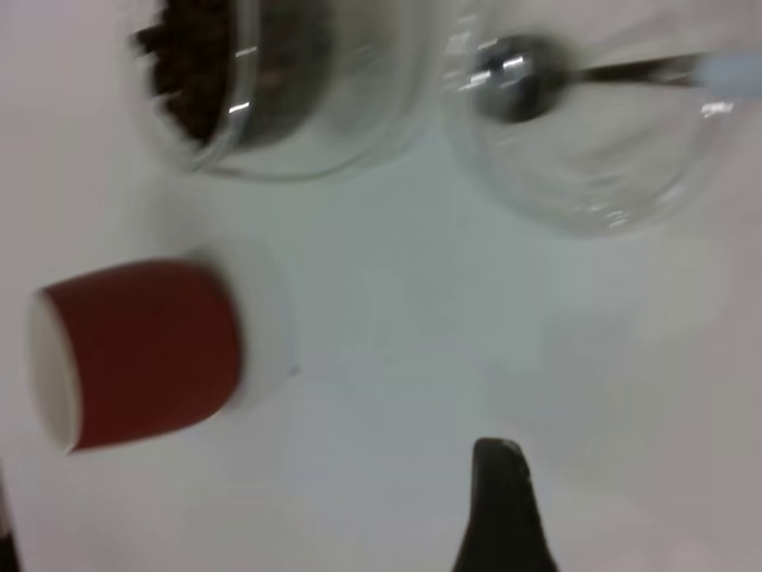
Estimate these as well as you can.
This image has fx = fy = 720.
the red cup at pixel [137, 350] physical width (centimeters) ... 11
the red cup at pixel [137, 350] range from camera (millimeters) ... 346
